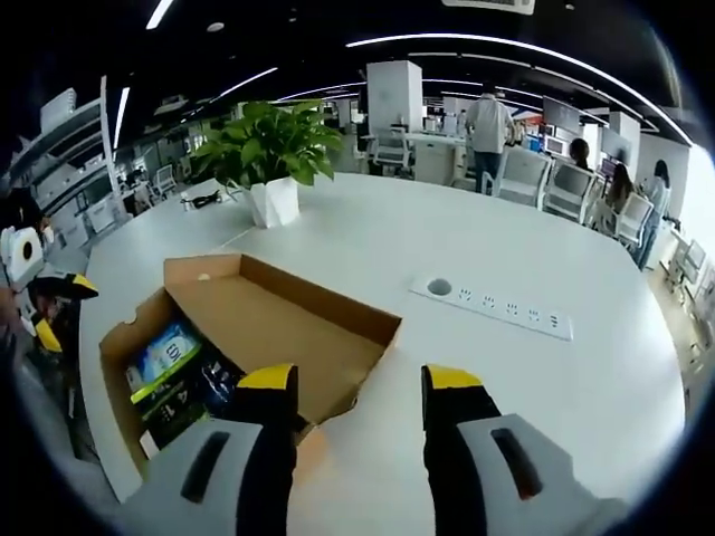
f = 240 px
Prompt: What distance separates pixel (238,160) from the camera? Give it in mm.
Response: Around 459 millimeters.

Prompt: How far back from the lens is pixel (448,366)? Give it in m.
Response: 0.252 meters.

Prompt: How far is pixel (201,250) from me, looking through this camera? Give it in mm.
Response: About 516 millimeters.

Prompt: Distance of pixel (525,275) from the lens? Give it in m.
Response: I'd estimate 0.376 meters.

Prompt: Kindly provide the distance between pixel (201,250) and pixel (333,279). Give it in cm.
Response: It comes to 39.0 centimeters.

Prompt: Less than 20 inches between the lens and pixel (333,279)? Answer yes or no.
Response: Yes

